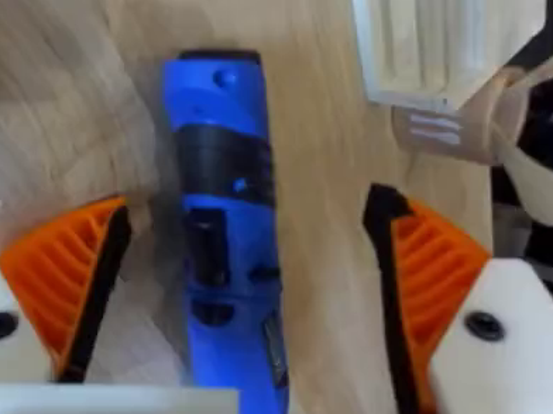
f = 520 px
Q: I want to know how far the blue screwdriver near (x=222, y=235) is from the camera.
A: 178 mm
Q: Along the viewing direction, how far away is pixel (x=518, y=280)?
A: 141 mm
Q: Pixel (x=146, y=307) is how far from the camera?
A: 222 mm
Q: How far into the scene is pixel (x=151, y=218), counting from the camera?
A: 213 mm
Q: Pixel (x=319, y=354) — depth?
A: 341 mm
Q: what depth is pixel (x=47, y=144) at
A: 172 mm
